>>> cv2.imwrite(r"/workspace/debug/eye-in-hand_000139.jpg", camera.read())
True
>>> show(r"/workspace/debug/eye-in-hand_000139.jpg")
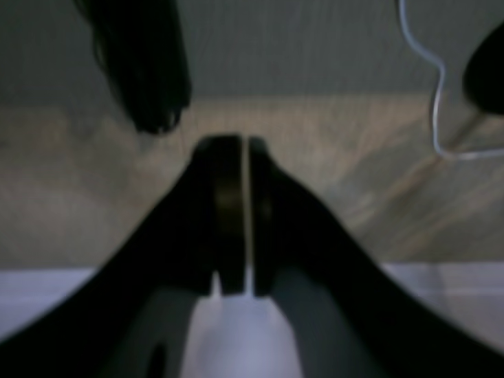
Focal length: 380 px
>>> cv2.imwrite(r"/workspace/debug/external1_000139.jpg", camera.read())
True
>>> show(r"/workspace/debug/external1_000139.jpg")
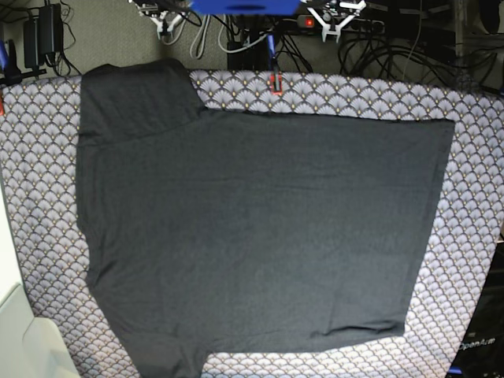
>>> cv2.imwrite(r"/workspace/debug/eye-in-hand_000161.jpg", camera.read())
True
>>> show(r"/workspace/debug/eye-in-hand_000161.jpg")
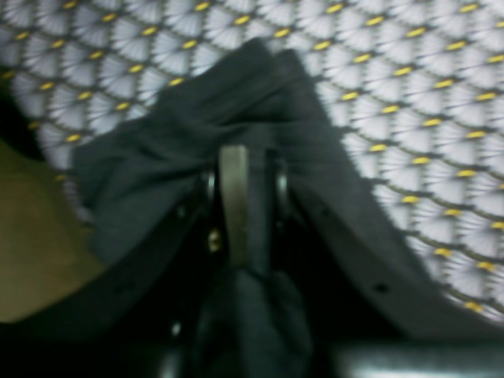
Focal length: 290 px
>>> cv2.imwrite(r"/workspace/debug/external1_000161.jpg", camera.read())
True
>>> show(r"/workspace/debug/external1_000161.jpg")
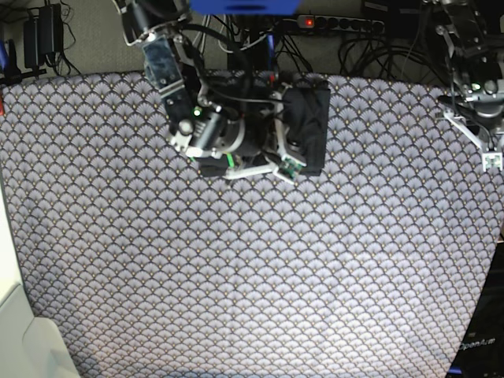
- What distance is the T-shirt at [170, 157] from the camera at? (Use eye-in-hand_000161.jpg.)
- Looks like 0.168m.
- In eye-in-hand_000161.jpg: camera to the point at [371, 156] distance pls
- Close to 0.183m.
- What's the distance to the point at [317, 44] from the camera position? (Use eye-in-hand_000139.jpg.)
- That's 0.590m.
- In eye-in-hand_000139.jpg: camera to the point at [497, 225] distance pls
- I'd estimate 1.022m.
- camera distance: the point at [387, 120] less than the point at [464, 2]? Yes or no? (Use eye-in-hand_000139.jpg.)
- no
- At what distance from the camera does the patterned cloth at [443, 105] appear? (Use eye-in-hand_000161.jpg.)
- About 0.184m.
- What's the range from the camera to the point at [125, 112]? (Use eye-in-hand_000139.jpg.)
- It's roughly 0.661m from the lens.
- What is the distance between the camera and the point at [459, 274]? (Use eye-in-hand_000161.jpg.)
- Around 0.178m.
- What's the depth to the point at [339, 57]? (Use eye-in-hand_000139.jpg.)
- I'd estimate 0.610m.
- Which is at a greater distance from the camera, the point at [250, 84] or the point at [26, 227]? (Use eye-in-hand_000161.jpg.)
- It's the point at [26, 227].
